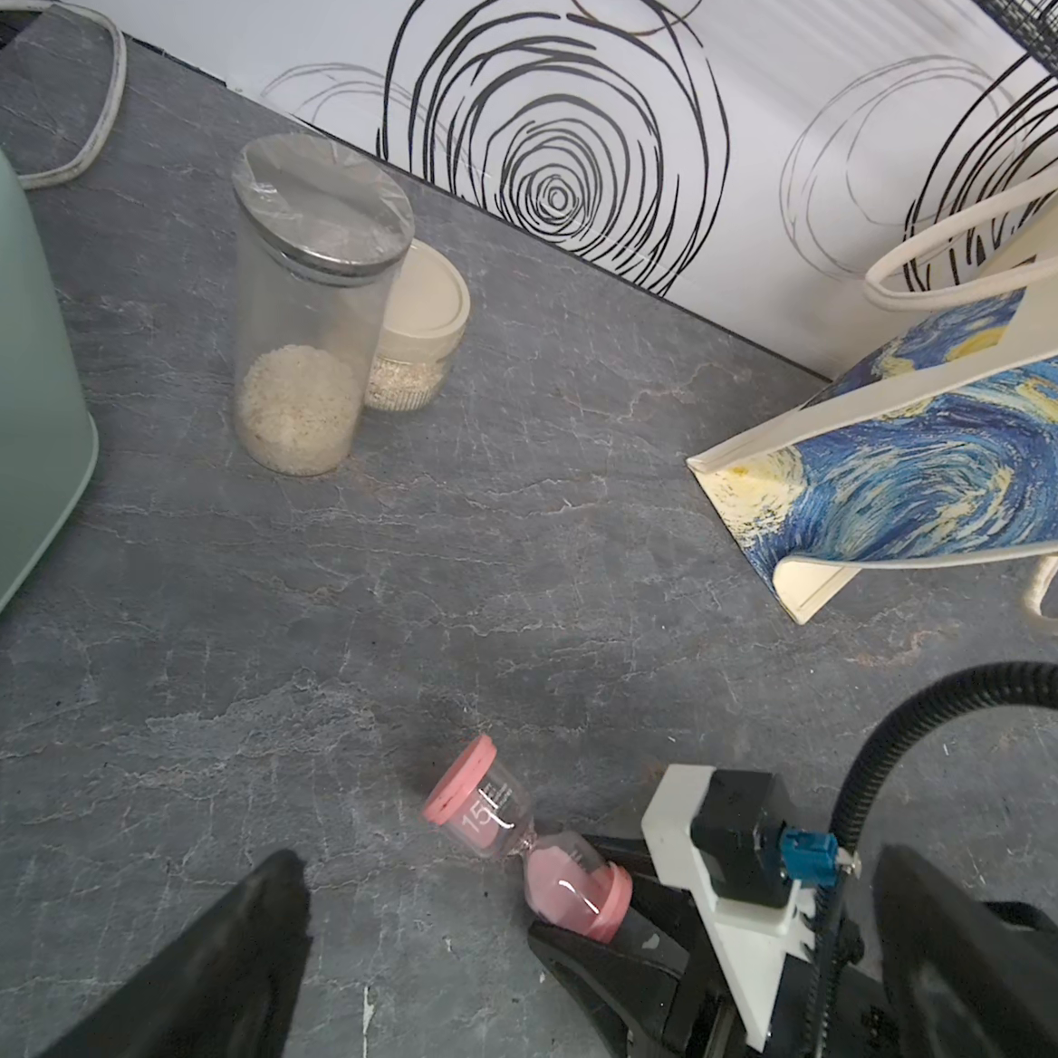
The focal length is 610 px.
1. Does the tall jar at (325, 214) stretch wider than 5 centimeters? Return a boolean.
True
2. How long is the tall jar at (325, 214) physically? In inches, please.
6.4
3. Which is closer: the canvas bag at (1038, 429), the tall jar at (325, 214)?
tall jar
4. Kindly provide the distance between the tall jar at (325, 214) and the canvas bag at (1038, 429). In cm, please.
40.8
